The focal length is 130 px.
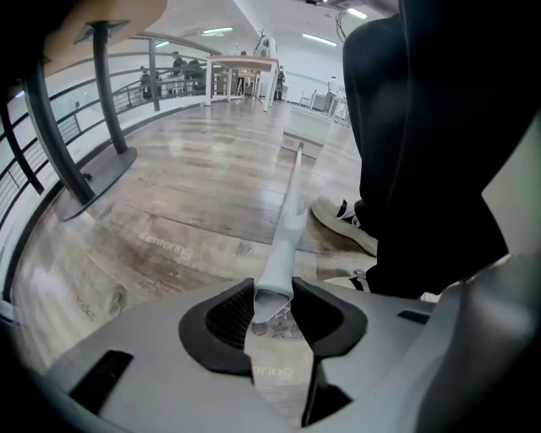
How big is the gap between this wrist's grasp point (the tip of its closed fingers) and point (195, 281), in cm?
20.8

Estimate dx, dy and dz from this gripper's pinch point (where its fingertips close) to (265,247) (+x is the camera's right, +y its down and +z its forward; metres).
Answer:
(-0.023, 0.022, 0.183)

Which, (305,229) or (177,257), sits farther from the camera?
(305,229)

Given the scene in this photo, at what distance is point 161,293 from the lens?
18.4 cm

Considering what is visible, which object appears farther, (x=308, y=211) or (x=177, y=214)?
(x=308, y=211)

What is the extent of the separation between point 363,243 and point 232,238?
37.5 centimetres

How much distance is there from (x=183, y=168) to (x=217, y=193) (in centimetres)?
21.1

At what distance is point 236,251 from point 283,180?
0.316 meters

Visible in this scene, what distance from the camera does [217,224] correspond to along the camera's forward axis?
307 millimetres

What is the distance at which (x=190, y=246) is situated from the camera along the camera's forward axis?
0.848ft

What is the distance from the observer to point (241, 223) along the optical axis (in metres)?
0.322

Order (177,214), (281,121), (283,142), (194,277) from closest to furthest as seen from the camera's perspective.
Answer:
1. (194,277)
2. (177,214)
3. (283,142)
4. (281,121)

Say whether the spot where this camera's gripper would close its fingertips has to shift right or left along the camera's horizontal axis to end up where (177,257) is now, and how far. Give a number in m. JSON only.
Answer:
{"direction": "left", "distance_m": 0.215}

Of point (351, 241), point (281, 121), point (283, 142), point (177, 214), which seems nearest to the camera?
point (177, 214)

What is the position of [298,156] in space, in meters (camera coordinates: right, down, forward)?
(0.132, -0.284, 0.572)

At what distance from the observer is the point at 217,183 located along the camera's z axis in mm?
397

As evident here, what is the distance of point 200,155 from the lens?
0.495 meters

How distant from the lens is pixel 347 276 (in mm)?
282

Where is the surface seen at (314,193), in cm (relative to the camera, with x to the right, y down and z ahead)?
(16.1, -8.3, 46.4)

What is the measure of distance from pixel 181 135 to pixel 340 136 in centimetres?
171.8

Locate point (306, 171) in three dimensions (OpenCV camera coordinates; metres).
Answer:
(0.162, -0.203, 0.559)

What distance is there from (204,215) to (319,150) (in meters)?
0.638

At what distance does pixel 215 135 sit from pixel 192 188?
0.492m

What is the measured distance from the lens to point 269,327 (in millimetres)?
195

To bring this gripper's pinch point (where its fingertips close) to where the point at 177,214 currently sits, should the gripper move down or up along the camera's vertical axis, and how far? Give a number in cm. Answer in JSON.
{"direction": "up", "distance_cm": 5.6}

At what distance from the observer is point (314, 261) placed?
0.293m

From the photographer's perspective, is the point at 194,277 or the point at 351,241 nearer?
the point at 194,277
